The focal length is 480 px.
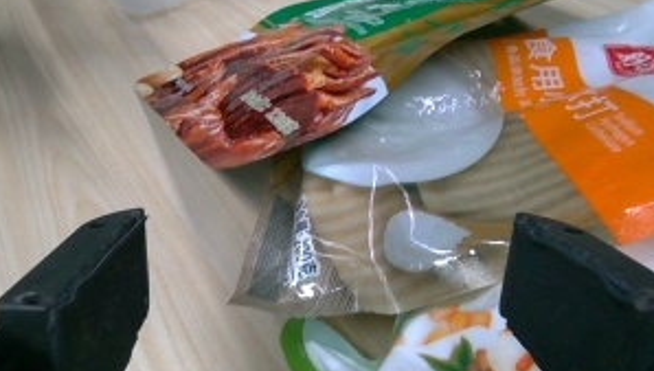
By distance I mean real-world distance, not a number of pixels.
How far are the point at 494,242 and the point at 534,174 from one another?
3.2 centimetres

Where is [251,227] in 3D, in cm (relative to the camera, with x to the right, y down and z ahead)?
(-3.4, 1.9, 21.2)

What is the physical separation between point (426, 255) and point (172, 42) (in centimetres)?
23.8

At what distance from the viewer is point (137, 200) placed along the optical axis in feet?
0.74

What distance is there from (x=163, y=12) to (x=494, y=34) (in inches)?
8.96

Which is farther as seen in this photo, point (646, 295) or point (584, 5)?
point (584, 5)

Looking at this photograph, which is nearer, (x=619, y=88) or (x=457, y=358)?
(x=457, y=358)

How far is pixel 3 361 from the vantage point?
0.06 meters

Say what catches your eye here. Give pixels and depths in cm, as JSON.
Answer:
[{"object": "orange label", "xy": [622, 154], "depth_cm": 15.4}, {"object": "green-and-red pouch", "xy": [275, 91], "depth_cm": 21.2}]

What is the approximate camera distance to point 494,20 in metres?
0.24

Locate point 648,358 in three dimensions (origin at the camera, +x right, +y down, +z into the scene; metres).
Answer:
(0.042, 0.023, 0.066)

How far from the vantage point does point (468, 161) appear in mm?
174

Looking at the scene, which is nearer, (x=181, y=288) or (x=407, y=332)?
(x=407, y=332)

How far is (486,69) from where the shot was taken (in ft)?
0.71

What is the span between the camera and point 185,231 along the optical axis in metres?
0.21

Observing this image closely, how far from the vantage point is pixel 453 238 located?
0.498 feet

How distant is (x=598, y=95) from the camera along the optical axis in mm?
184

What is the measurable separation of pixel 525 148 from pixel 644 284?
0.11 meters
